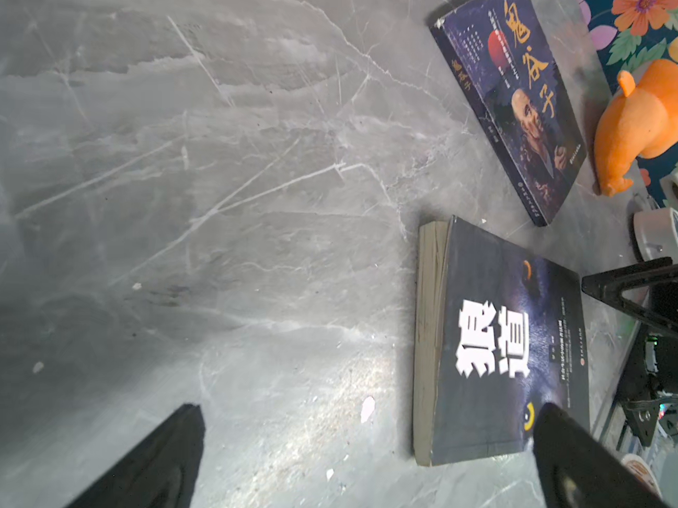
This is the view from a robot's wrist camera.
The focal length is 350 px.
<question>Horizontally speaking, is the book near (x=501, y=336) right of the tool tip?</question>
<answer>Yes.</answer>
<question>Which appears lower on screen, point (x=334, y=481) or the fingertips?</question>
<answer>In the image, point (x=334, y=481) appears lower than the fingertips.</answer>
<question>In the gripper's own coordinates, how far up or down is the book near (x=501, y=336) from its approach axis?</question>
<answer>It's 10.4 centimetres down.</answer>
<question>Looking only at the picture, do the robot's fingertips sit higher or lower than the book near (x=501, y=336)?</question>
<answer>In the picture, the robot's fingertips appear lower than the book near (x=501, y=336).</answer>
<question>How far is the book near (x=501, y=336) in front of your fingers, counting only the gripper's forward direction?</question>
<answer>Close to 14.1 centimetres.</answer>
